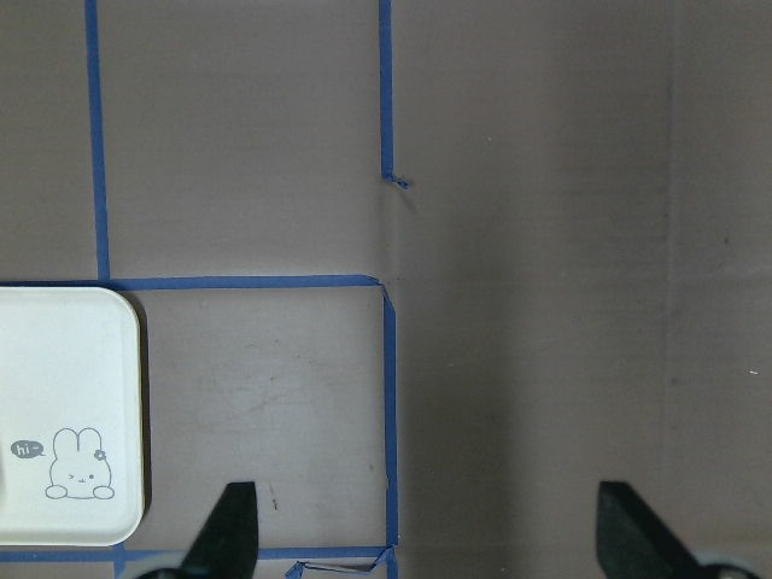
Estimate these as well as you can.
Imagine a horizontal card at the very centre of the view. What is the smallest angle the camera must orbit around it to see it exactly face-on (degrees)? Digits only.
4
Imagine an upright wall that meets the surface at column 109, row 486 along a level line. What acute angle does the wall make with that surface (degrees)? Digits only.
89
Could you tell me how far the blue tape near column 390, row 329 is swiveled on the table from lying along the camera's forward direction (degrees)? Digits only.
1
